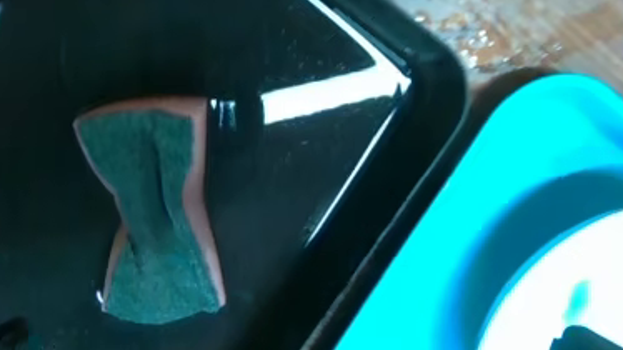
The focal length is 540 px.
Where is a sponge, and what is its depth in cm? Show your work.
Position in the image: (140, 134)
Edges: (139, 101), (159, 323)
Apparent span = √((159 − 139)² + (323 − 101)²) = 223 px
Real span ≈ 9.3 cm
Distance from the camera = focal length × real span ÷ apparent span = 540 × 9.3 ÷ 223 = 22.5 cm
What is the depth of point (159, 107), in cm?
21.2
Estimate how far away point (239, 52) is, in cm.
23.7
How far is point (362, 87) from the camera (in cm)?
25.1
